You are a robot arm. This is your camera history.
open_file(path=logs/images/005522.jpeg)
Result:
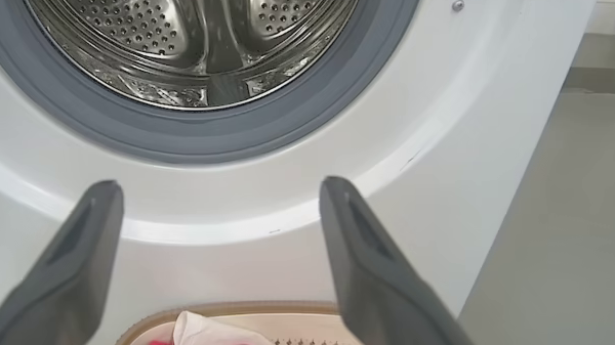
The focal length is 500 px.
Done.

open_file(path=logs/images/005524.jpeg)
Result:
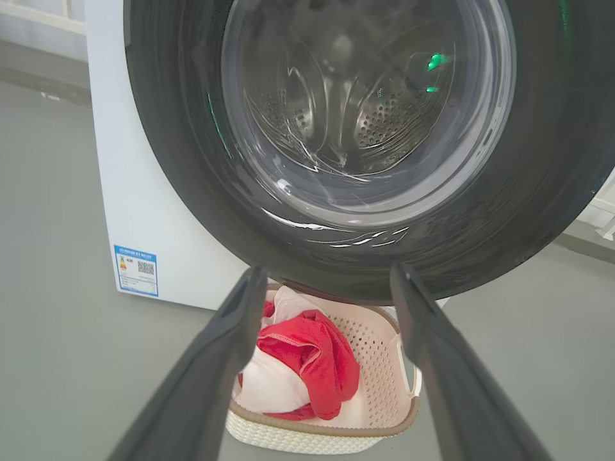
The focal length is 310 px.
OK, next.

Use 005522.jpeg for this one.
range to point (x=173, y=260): 49.6 cm.
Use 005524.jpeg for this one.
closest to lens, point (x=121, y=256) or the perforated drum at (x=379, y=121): The perforated drum at (x=379, y=121).
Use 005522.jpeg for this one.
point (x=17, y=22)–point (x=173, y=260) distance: 26.7 cm.
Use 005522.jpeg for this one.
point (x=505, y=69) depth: 43.4 cm.
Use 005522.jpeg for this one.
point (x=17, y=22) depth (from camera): 36.3 cm.
